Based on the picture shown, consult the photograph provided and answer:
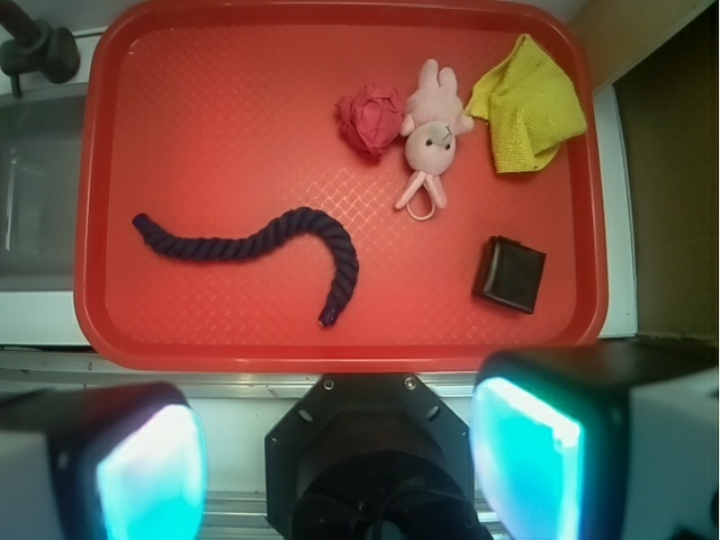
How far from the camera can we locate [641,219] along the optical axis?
29.4 centimetres

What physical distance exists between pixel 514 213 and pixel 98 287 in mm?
332

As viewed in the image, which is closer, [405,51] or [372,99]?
[372,99]

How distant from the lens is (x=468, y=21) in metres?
0.296

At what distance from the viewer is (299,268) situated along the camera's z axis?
287 millimetres

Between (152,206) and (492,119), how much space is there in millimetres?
277

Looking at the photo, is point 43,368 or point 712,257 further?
point 43,368

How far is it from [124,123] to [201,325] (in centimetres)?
17.6

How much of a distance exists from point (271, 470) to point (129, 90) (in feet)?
1.041

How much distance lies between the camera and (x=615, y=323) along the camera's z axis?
29.6 centimetres

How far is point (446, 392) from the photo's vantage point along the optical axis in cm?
28.5

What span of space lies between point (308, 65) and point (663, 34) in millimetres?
253

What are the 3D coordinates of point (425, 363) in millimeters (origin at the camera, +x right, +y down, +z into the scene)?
(62, 65, 273)

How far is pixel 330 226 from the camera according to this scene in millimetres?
280

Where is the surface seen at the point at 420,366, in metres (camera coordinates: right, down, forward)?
(0.058, 0.067, 0.274)

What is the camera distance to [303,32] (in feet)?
0.978

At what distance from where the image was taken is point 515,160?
0.913 ft

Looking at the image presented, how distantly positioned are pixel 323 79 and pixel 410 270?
170 millimetres

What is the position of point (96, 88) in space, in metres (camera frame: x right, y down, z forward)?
(-0.196, -0.149, 0.278)

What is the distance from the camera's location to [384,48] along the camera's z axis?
0.982 feet
